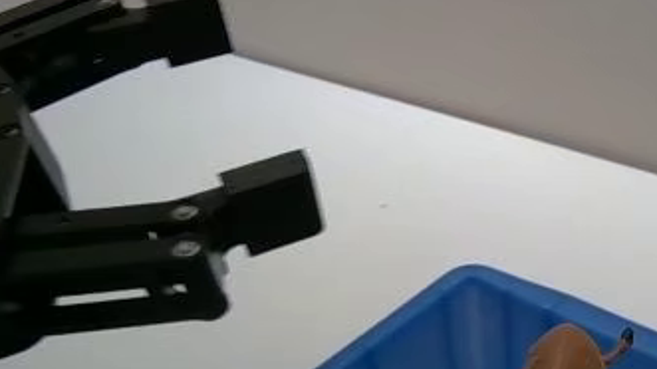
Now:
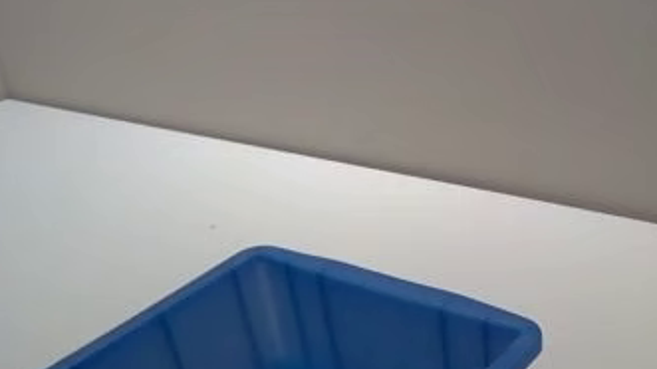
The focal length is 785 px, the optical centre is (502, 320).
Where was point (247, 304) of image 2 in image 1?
[453, 332]
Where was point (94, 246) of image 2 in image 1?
hidden
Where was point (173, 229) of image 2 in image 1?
[342, 204]
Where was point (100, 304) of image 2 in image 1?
[269, 292]
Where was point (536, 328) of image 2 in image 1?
out of view
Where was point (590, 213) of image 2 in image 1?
out of view
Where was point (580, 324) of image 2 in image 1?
out of view
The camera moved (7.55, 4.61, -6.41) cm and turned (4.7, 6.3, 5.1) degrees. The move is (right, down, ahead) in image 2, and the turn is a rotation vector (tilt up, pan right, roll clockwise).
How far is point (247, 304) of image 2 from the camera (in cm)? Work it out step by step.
In image 1: (453, 332)
Lens distortion: small
With the camera's turn undone = (453, 332) rotated by (-4.7, -6.3, -5.1) degrees = (369, 405)
Shift in x = 369 - 247 = 122 px
Pixels from centre = 369 - 502 = -133 px
Depth = (focal length * move right - pixels from centre * move ahead) / shift = (785 * 7.55 - (-133) * (-6.41)) / 122 = (5926.75 - 852.53) / 122 = 5074.22 / 122 = 41.6 cm
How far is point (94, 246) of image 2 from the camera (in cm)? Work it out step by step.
In image 1: hidden, so can't triangulate
Depth by eye: about 57.4 cm
